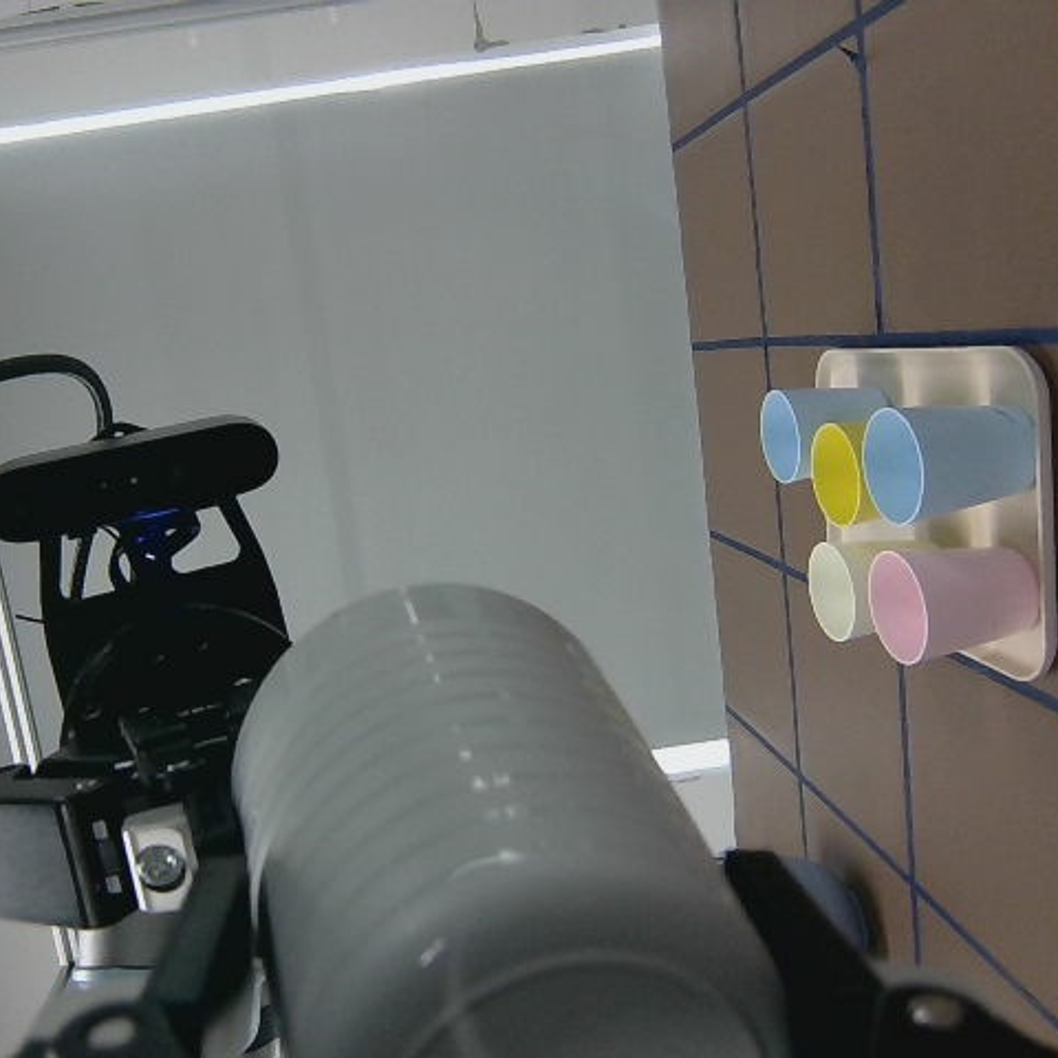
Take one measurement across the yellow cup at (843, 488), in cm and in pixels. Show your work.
Physical size ≈ 7.4 cm
Edge pixels: (834, 425), (849, 525)
Apparent size = √((849 − 834)² + (525 − 425)²) = 101 px
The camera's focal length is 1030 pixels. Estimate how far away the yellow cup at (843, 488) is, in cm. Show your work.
Distance = focal length × physical size ÷ apparent size = 1030 × 7.4 ÷ 101 = 75.5 cm
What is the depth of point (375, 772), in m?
0.147
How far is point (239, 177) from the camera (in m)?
2.018
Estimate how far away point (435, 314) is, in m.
2.067
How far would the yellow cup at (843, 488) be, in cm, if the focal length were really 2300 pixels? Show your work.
Distance = focal length × physical size ÷ apparent size = 2300 × 7.4 ÷ 101 = 168.5 cm
